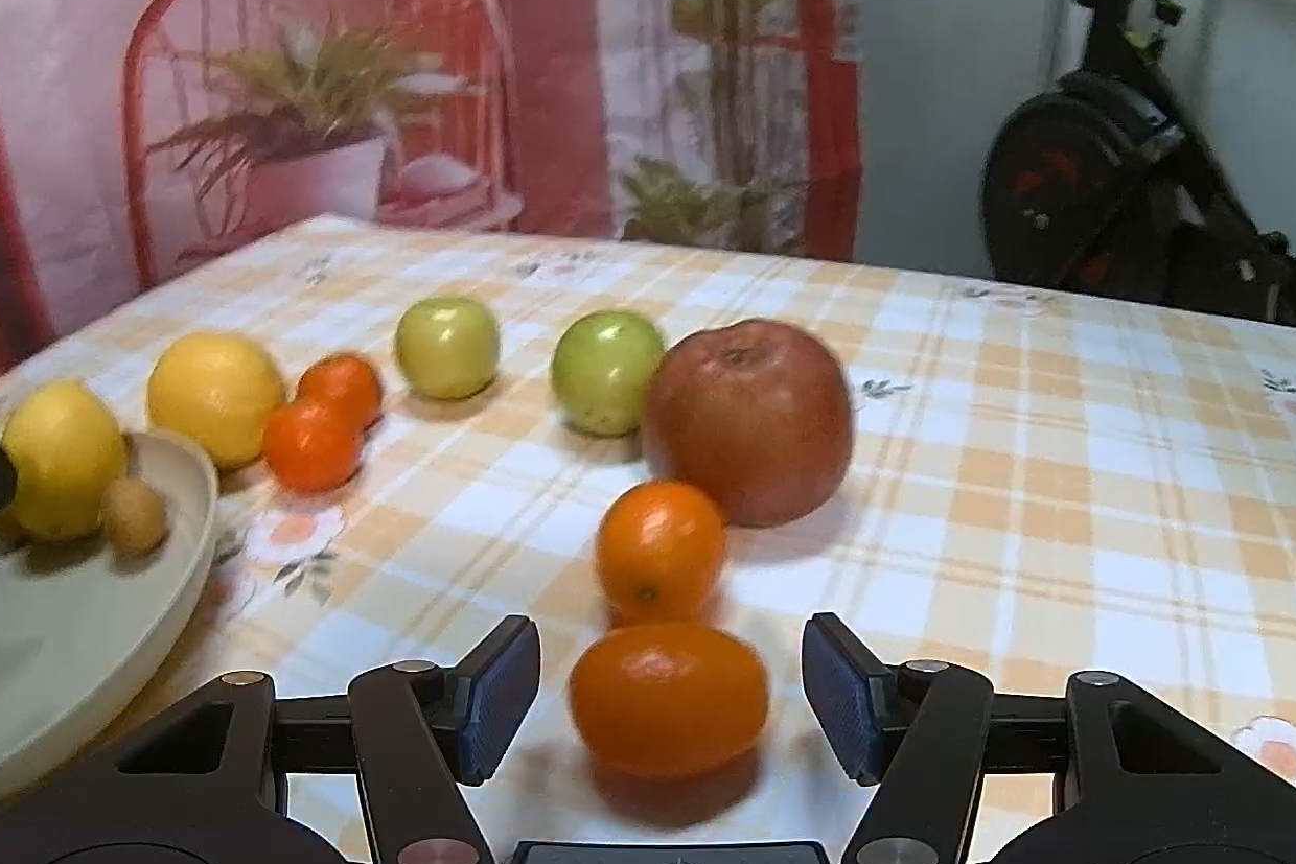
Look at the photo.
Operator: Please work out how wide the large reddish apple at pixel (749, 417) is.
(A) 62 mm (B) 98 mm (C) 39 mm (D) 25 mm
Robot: A
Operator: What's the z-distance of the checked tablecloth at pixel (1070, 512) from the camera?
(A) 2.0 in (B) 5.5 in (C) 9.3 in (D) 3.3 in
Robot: C
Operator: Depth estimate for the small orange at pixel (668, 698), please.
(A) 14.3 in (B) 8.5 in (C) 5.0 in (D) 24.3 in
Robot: C
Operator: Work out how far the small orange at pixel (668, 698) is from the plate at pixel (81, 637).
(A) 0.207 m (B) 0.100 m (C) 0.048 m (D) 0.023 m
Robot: A
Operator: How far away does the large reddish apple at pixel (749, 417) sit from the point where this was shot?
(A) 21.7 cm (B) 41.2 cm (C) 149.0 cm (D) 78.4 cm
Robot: A
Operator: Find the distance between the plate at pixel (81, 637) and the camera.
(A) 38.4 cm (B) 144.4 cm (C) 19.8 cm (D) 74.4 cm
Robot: C
